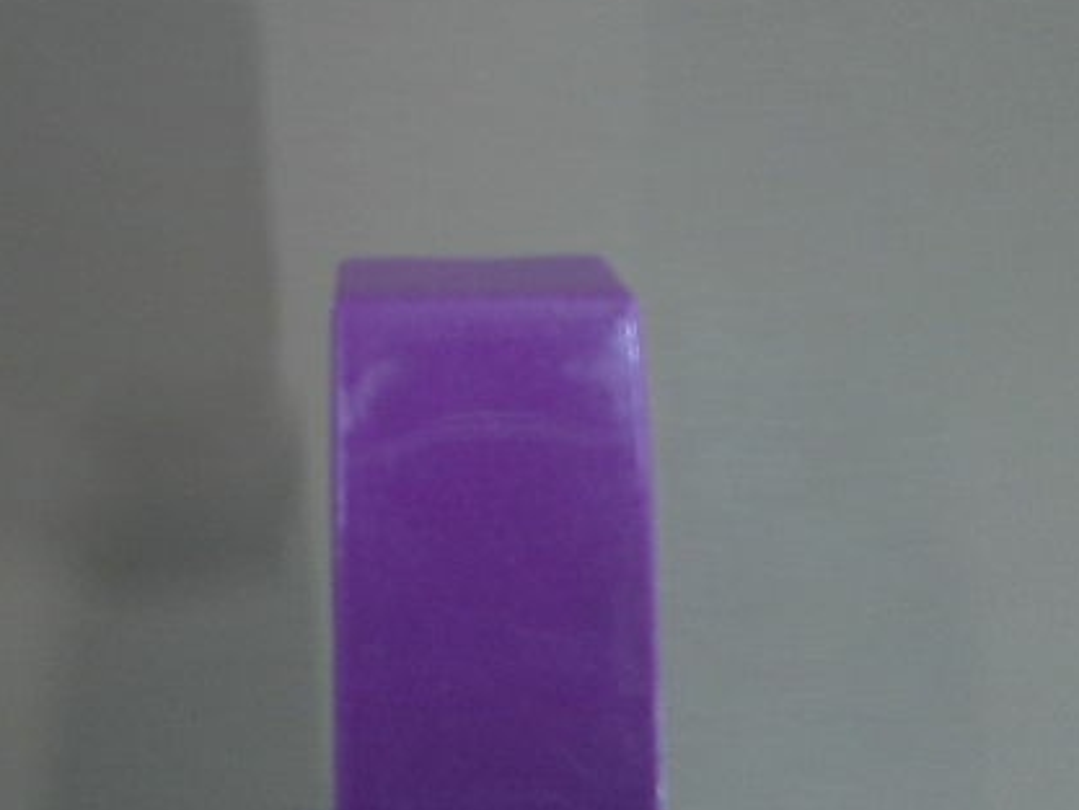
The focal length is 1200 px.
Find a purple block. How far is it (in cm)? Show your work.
Location: (498, 684)
Edge pixels: (334, 556), (652, 553)
Size in the image = √((652 − 334)² + (556 − 553)²) = 318 px
True size ≈ 2.7 cm
Distance from the camera = focal length × true size ÷ size in the image = 1200 × 2.7 ÷ 318 = 10.2 cm
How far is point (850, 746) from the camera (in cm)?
20.4
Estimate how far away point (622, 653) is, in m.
0.102
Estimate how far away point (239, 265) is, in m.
0.189
